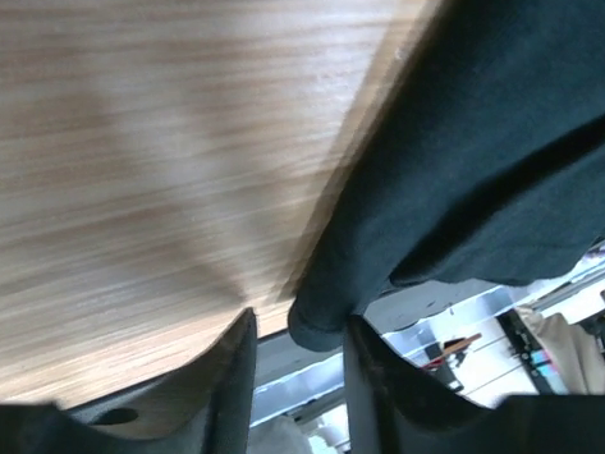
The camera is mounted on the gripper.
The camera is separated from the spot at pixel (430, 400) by 7.9 cm.
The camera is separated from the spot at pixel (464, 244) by 13.7 cm.
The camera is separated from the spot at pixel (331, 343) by 16.8 cm.
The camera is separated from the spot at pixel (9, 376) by 11.9 cm.
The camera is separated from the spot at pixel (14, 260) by 7.4 cm.
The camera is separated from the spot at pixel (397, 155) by 8.8 cm.
